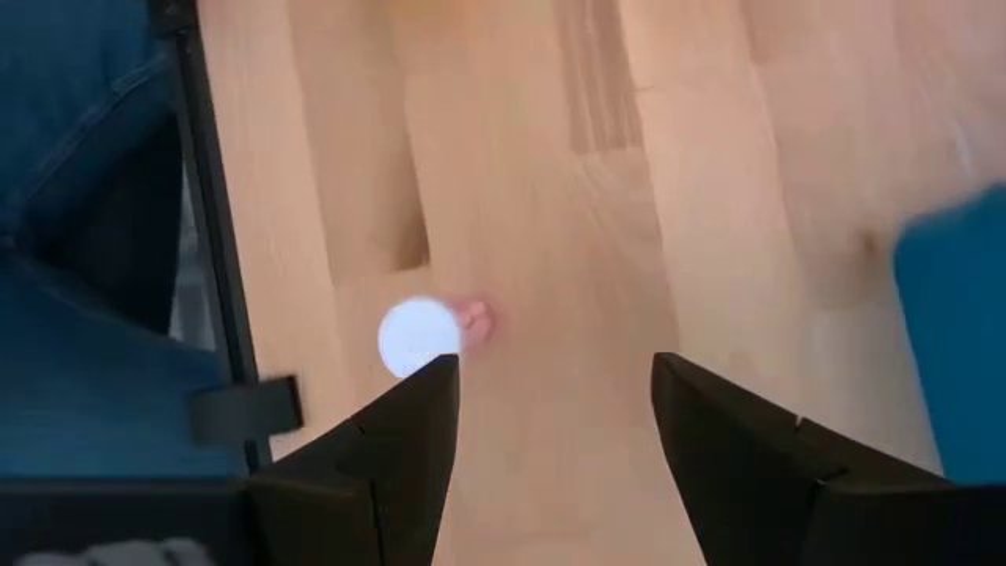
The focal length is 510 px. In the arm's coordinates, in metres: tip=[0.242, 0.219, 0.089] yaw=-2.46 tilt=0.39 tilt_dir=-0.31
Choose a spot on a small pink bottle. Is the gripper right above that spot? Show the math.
Small pink bottle: pixel (428, 334)
Where the gripper would land: (586, 324)
Error right in the picture ≈ -0.043 m
Error up in the picture ≈ 0.003 m
Picture right, in the arm's axes = (cos(yaw), sin(yaw)) = (cos(-2.46), sin(-2.46)) = (-0.777, -0.630)
Picture up, in the arm's axes = (-sin(yaw), cos(yaw)) = (0.630, -0.777)
Move = error right · picture right + error up · picture up = -0.043 · (-0.777, -0.630) + 0.003 · (0.630, -0.777) = (0.035, 0.025) m
Goal = tip + move = (0.242, 0.219) + (0.035, 0.025) = (0.277, 0.244) m
Length of the move = √(0.035² + 0.025²) = 0.043 m
Lined up (within 0.02 m)? 0.043 ≥ 0.02, so no
